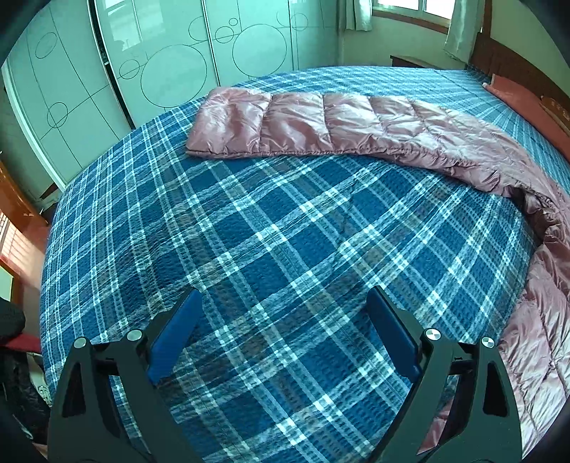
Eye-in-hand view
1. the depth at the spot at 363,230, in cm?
13.7cm
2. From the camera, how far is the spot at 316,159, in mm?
179mm
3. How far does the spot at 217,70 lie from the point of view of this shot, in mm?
1273mm
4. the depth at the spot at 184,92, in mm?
1266mm
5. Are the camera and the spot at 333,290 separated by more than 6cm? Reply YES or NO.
YES
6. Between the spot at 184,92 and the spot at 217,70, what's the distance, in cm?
30.3cm
